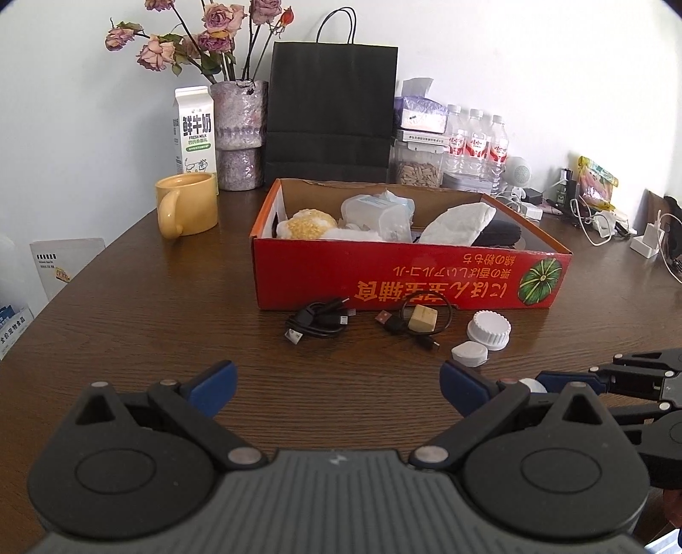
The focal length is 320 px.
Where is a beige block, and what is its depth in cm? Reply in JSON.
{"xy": [421, 320], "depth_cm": 26.0}
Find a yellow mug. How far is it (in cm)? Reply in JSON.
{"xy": [187, 205], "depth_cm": 40.0}
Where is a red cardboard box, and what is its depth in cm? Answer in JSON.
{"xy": [408, 281], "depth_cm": 27.4}
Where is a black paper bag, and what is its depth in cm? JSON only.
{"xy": [330, 115], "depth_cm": 57.2}
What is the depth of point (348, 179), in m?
0.635
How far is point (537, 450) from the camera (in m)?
0.053
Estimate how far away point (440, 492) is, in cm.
4.6
